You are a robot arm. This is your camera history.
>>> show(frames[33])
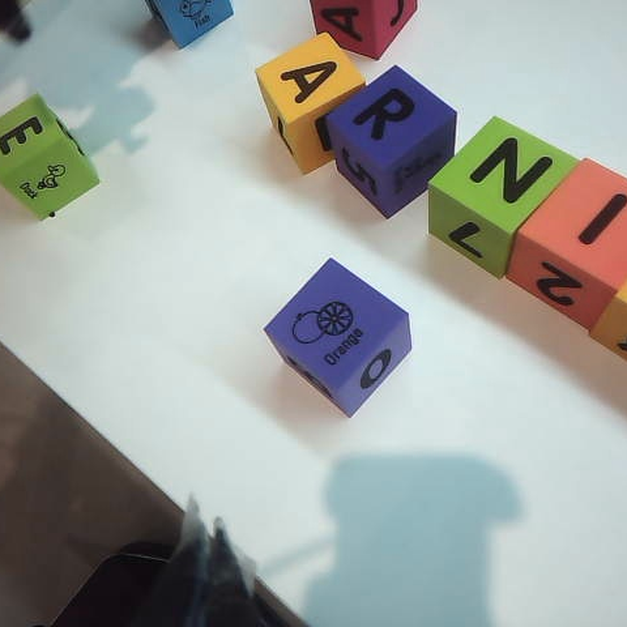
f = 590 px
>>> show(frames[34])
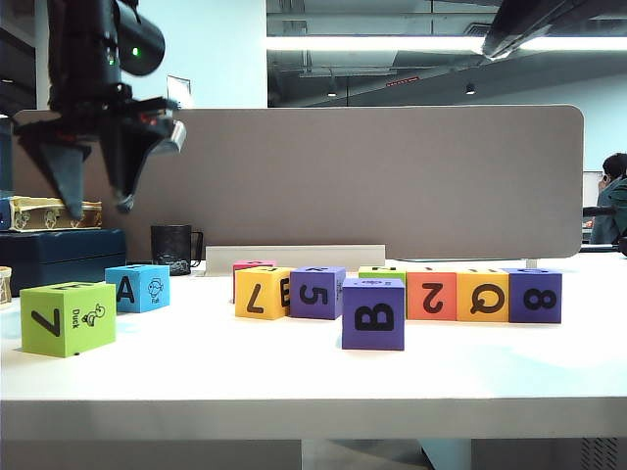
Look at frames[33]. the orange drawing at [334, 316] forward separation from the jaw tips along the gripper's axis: 18.8 cm
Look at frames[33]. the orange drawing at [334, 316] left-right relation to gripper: Right
